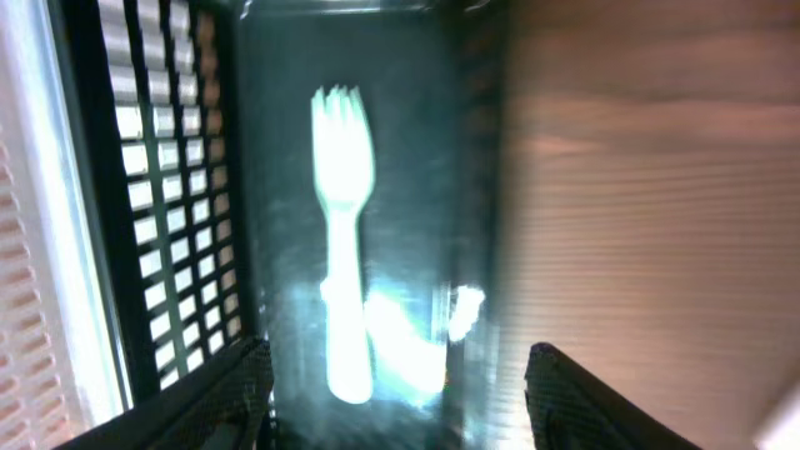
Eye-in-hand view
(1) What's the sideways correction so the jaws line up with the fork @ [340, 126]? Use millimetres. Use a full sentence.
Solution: The left-right offset of the fork @ [340, 126] with respect to the end effector is 28 mm to the left.
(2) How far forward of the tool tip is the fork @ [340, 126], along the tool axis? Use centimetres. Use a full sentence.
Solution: The forward offset of the fork @ [340, 126] from the gripper's fingertips along the approach axis is 12.6 cm.
